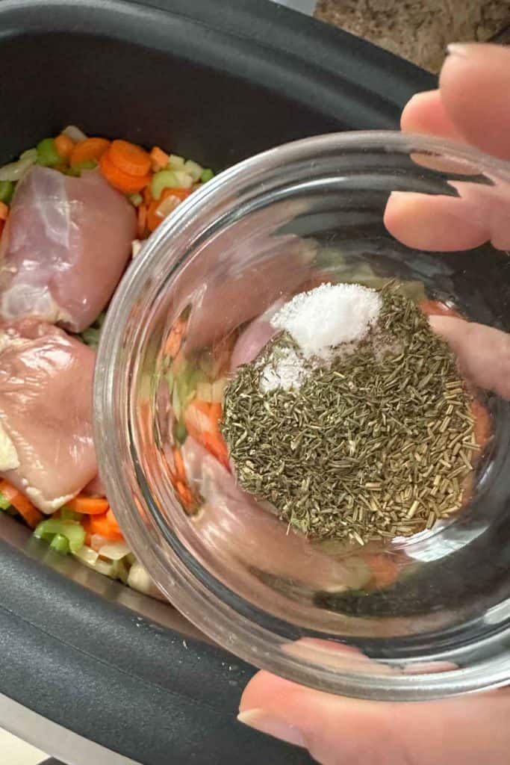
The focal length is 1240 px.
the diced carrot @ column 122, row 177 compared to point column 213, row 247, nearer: Point column 213, row 247.
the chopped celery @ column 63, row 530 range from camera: 51.8 cm.
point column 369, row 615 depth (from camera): 45.1 cm.
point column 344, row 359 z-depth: 47.0 cm.
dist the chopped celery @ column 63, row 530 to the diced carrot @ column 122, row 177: 15.8 cm.
